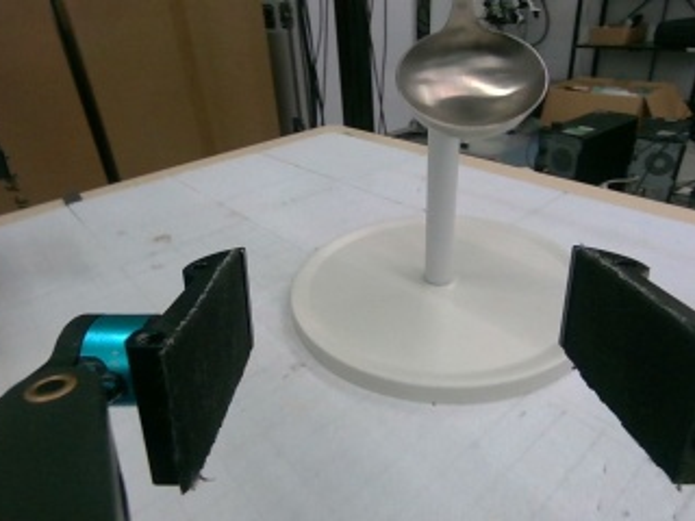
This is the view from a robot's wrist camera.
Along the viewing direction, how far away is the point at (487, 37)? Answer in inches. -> About 9 inches
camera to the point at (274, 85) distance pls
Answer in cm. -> About 235 centimetres
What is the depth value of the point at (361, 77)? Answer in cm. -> About 151 centimetres
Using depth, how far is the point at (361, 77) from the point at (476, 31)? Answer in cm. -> About 136 centimetres
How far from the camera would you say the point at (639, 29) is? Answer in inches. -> About 99 inches
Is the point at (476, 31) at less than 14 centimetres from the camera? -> No
